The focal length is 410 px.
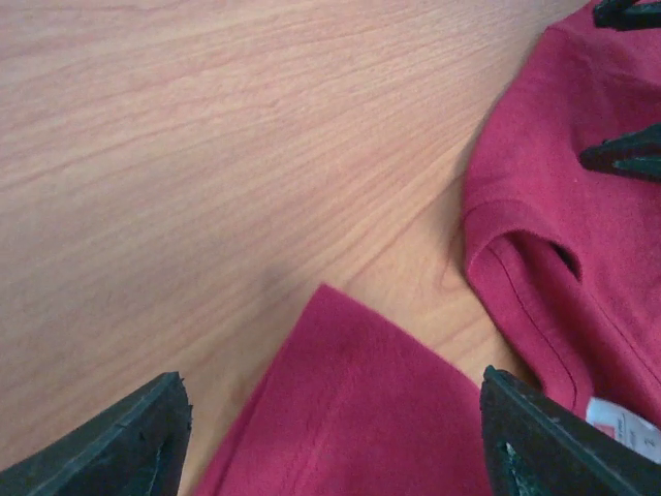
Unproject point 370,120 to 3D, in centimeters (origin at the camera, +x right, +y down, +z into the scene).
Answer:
(1.9, -5.8, 18.1)

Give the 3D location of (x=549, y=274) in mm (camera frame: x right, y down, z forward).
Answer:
(92, 10, 165)

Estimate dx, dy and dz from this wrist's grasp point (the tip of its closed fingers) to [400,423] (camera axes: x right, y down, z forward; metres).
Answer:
(0.022, 0.021, 0.033)

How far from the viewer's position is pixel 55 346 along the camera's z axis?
4.63 inches

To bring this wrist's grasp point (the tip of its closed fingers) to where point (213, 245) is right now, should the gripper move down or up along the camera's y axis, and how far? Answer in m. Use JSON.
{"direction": "up", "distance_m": 0.036}

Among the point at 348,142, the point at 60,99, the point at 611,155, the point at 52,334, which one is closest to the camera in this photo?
the point at 52,334

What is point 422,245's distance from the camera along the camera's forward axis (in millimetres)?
168

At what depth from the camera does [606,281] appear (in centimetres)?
18.9

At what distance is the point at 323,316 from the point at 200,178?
67mm

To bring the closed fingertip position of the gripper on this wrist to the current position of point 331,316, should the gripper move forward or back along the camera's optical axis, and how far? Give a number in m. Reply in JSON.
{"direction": "forward", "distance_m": 0.040}

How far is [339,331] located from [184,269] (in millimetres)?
56

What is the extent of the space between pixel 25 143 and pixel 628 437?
0.24 metres

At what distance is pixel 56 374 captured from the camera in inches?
4.54

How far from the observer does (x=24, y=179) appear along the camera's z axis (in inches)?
5.09

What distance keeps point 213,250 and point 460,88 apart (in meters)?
0.15

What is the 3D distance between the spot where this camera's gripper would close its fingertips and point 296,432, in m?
0.04

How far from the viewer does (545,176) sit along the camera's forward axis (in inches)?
7.82

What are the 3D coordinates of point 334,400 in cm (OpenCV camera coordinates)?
(0.2, 4.8, 12.8)

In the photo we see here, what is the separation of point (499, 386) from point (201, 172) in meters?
0.12

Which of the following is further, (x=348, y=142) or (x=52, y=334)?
(x=348, y=142)

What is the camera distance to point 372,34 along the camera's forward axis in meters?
0.20

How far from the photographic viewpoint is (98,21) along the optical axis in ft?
0.51

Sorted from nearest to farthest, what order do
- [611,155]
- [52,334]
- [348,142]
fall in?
[52,334] < [348,142] < [611,155]

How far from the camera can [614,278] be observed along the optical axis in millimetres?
192

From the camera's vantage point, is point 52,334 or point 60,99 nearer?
point 52,334

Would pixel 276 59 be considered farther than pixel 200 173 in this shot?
Yes

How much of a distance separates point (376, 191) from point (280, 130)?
0.153 feet
